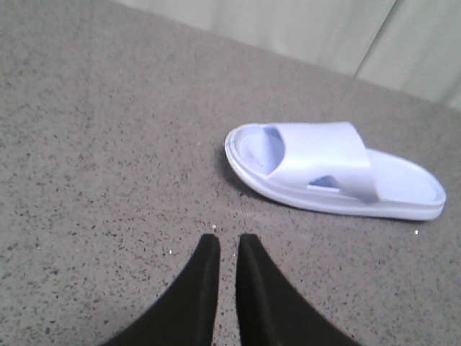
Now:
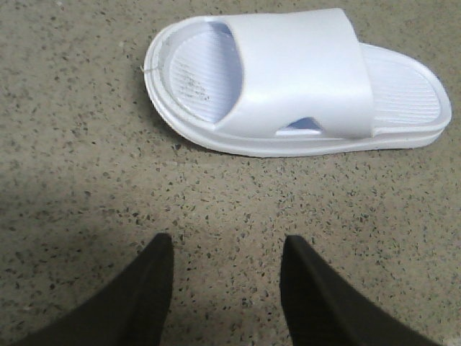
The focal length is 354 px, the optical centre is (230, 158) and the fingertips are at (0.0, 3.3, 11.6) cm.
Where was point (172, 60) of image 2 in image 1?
[241, 142]
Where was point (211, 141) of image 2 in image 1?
[264, 188]
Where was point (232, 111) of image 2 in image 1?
[278, 167]
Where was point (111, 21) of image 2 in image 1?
[203, 127]
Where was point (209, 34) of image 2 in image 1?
[262, 135]
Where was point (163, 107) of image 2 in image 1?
[235, 162]
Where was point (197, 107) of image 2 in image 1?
[255, 168]
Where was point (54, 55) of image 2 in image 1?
[171, 139]
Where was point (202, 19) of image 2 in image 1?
[258, 125]
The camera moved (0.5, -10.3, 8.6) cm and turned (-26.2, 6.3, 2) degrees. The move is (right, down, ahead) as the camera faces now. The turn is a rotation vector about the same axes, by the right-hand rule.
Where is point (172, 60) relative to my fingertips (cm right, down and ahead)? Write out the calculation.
In image 1: (241, 142)
Lens distortion: small
With the camera's turn undone = (241, 142) rotated by (26.2, -6.3, -2) degrees = (196, -37)
Parallax in y = -37 − 60 = -97 px
Pixels from centre = -37 − 158 = -195 px
Depth = (focal length × move down − pixels from centre × move ahead) ÷ parallax = (354 × (-10.3) − (-195) × 8.6) ÷ (-97) = (-3646.2 − (-1677)) ÷ (-97) = -1969.2 ÷ (-97) = 20.3 cm
Right of the camera = (x − centre x) × depth ÷ focal length = (172 − 230) × 20.3 ÷ 354 = -3.3 cm
Down from the camera = (y − centre y) × depth ÷ focal length = (60 − 158) × 20.3 ÷ 354 = -5.6 cm
Offset = (right, down, depth) − fingertips = (-3.3, -5.6, 20.3) − (0.0, 3.3, 11.6) = (-3.3, -8.9, 8.7) cm
Between the fingers? no
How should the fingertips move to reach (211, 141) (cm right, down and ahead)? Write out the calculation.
In image 1: (264, 188)
Lens distortion: small
With the camera's turn undone = (264, 188) rotated by (26.2, -6.3, -2) degrees = (223, 19)
Parallax in y = 19 − 141 = -122 px
Pixels from centre = 19 − 158 = -139 px
Depth = (focal length × move down − pixels from centre × move ahead) ÷ parallax = (354 × (-10.3) − (-139) × 8.6) ÷ (-122) = (-3646.2 − (-1195.4)) ÷ (-122) = -2450.8 ÷ (-122) = 20.1 cm
Right of the camera = (x − centre x) × depth ÷ focal length = (211 − 230) × 20.1 ÷ 354 = -1.1 cm
Down from the camera = (y − centre y) × depth ÷ focal length = (141 − 158) × 20.1 ÷ 354 = -1.0 cm
Offset = (right, down, depth) − fingertips = (-1.1, -1.0, 20.1) − (0.0, 3.3, 11.6) = (-1.1, -4.3, 8.5) cm
Between the fingers? no
